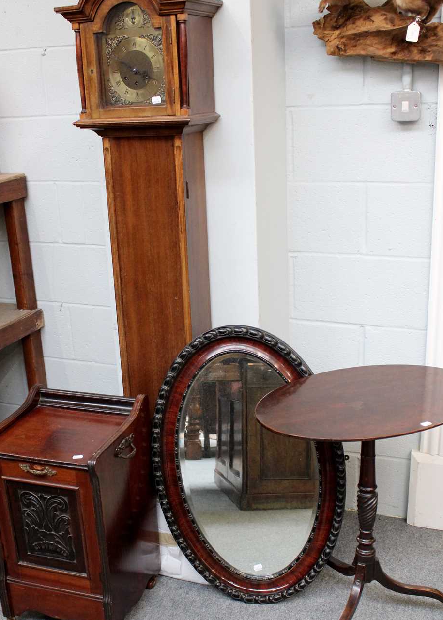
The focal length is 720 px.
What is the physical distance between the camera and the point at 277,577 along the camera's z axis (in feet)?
6.68

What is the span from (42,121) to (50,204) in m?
0.28

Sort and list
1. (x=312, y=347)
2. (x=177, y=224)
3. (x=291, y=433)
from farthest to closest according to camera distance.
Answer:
(x=312, y=347), (x=177, y=224), (x=291, y=433)

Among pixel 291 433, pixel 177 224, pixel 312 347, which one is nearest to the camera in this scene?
pixel 291 433

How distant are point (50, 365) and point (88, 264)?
1.48 ft

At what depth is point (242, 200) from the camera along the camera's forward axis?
2045mm

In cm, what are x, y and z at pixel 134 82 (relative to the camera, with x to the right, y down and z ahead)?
(-22, -58, 183)

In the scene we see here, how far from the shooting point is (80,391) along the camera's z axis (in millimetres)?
2470

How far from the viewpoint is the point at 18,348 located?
2758mm

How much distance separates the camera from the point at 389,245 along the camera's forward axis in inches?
85.6

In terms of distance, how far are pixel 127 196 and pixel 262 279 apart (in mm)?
469

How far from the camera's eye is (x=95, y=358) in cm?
263

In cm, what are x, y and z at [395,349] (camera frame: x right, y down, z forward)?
(55, 13, 226)

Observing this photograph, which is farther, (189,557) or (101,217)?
(101,217)

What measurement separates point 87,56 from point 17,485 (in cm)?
113

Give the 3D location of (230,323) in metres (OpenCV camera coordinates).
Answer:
(0.03, 0.04, 2.17)

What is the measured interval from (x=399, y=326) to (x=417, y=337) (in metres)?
0.06

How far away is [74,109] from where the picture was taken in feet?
7.83

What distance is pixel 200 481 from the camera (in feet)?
6.85

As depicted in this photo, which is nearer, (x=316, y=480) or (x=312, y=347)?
(x=316, y=480)

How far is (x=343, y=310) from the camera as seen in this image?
7.51 feet

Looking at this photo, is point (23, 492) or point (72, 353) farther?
point (72, 353)

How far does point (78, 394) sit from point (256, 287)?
605 mm
